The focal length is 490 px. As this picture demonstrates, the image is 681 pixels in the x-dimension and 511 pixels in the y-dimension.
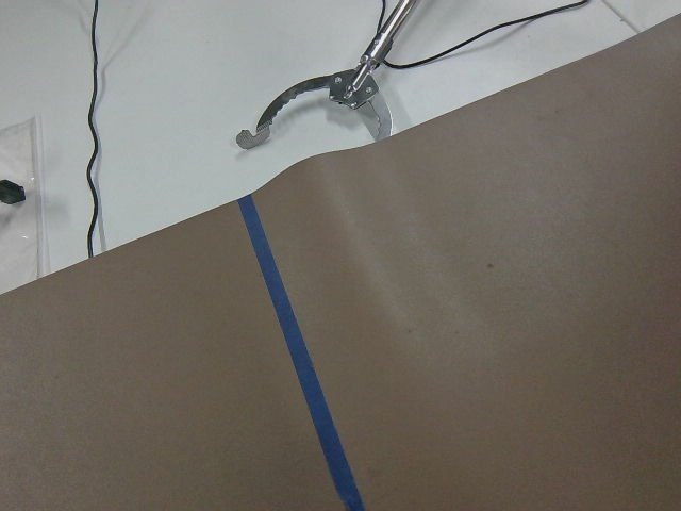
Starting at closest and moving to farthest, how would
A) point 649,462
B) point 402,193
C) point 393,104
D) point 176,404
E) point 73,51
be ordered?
point 649,462 → point 176,404 → point 402,193 → point 393,104 → point 73,51

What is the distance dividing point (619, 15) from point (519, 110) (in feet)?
0.92

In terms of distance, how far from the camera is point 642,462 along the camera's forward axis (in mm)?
230

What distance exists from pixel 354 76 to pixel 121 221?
26.7 cm

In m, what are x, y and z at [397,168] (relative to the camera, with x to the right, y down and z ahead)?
(0.037, -0.060, 0.329)

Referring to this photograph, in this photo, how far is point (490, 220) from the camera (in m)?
0.30

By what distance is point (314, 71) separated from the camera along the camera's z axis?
53.3 cm

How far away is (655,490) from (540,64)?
0.41 meters

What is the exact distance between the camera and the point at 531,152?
1.046 ft

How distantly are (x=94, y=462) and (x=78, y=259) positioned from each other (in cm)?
24.9

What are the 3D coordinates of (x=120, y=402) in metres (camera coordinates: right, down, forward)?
(-0.127, 0.083, 0.285)

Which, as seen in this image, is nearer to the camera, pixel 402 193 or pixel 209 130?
pixel 402 193

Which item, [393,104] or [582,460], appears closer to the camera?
[582,460]

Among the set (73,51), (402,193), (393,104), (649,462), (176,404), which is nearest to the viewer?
(649,462)

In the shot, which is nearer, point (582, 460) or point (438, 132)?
point (582, 460)

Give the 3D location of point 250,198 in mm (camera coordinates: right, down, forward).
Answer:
(-61, -41, 336)

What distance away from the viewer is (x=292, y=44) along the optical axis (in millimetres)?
558

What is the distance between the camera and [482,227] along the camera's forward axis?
30.0cm

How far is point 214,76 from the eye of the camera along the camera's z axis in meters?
0.55

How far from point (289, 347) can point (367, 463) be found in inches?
2.97

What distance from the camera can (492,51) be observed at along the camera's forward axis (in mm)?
511

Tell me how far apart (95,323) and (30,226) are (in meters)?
0.25

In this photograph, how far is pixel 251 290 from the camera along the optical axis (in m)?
0.30
